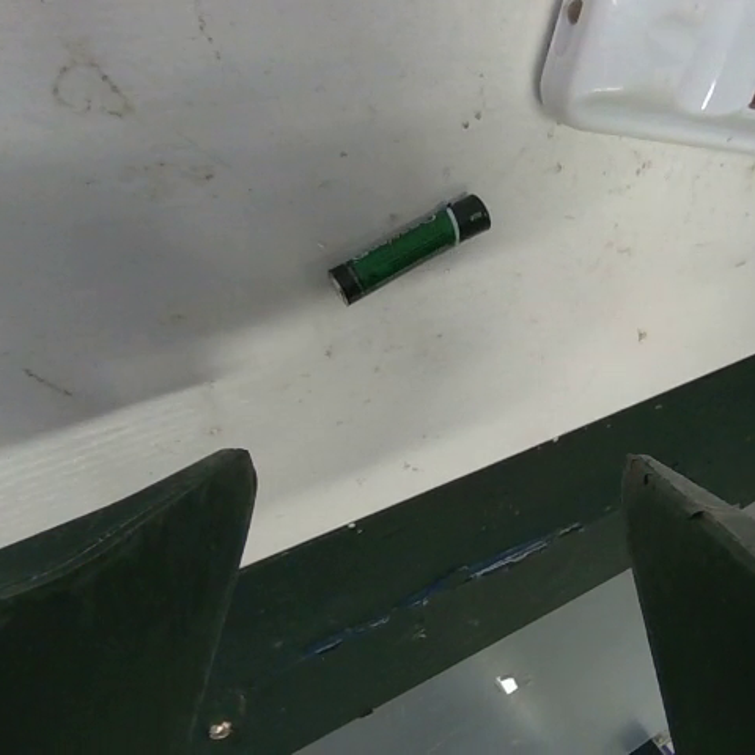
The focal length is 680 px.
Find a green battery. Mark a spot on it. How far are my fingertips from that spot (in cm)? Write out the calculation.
Where the fingertips would meet: at (435, 463), depth ≈ 14.9 cm
Green battery: at (460, 220), depth ≈ 17.1 cm
Ahead = object depth − fingertip depth = 17.1 − 14.9 = 2.2 cm
Right of the fingertips ≈ 0.5 cm
Down from the fingertips ≈ -5.8 cm
Distance = √(ahead² + right² + down²) = √(2.2² + 0.5² + (-5.8)²) = 6.2 cm
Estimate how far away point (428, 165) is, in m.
0.17
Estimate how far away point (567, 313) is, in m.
0.23
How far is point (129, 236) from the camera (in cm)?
14.0
